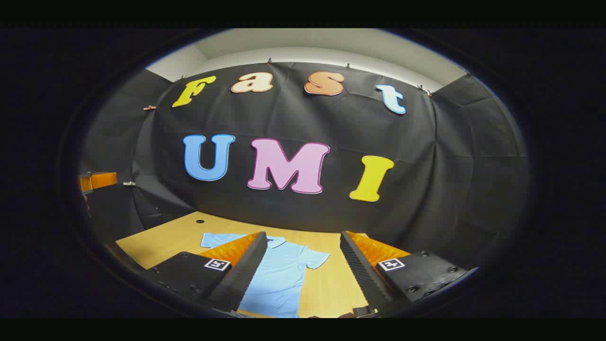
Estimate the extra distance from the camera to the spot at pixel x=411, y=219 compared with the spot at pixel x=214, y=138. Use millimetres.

114

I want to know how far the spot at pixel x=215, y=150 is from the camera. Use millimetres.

626

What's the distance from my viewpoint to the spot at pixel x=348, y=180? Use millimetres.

695

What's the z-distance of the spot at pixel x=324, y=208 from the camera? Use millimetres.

750

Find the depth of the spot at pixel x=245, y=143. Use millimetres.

616

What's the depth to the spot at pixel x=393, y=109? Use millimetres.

547

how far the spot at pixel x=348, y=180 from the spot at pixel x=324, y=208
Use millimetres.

208

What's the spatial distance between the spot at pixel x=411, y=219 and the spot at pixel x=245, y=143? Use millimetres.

1115

